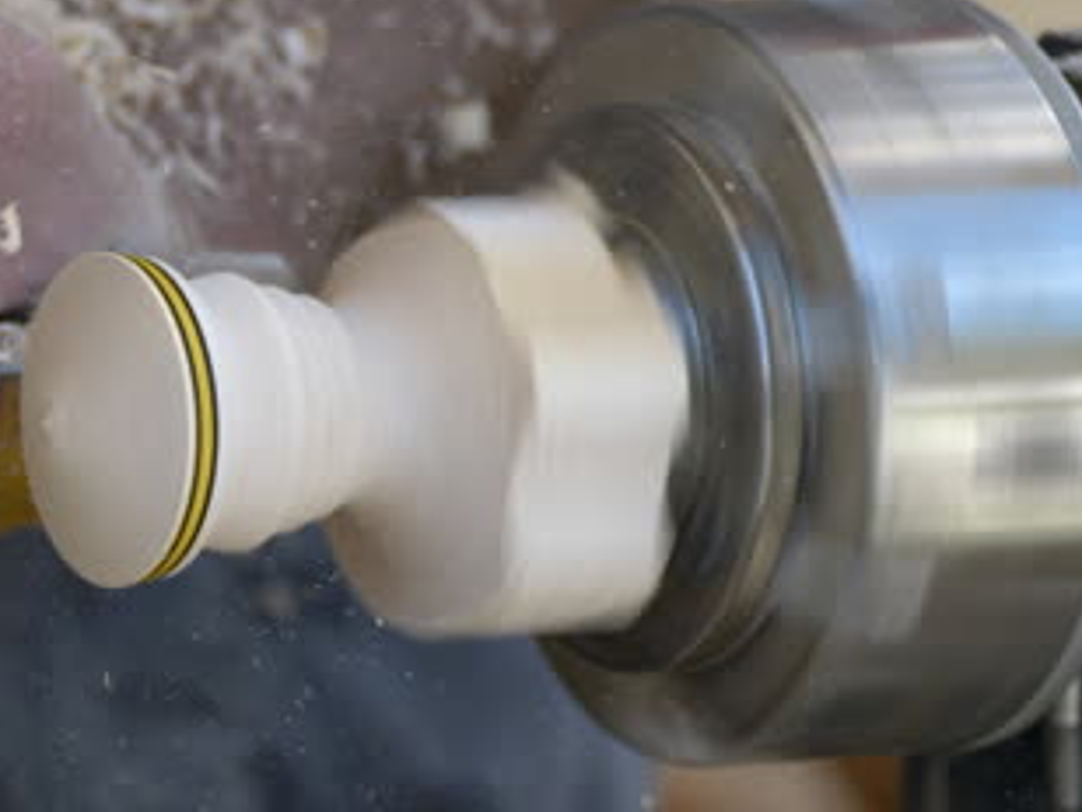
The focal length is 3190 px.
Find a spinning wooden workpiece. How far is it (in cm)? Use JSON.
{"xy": [372, 421], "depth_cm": 35.3}
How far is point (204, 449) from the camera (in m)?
0.34
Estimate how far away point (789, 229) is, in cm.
33.7
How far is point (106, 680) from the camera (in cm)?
45.9
